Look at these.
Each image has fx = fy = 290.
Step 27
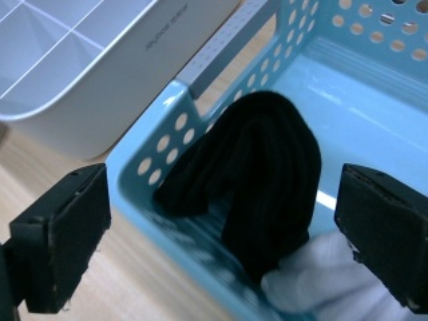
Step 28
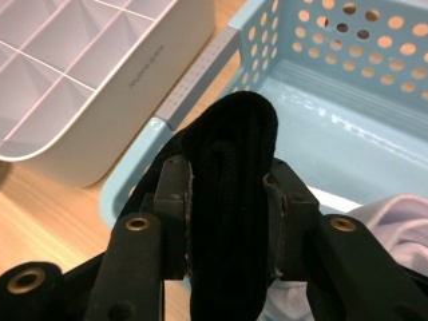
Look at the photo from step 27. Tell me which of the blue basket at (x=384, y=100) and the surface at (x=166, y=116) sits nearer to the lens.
the surface at (x=166, y=116)
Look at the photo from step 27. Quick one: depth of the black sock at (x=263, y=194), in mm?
130 millimeters
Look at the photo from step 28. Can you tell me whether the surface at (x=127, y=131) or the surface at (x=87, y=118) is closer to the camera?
the surface at (x=87, y=118)
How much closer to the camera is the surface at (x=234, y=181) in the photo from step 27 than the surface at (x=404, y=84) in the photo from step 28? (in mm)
87 millimeters
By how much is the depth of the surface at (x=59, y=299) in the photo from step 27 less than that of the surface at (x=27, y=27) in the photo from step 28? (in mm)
238 millimeters
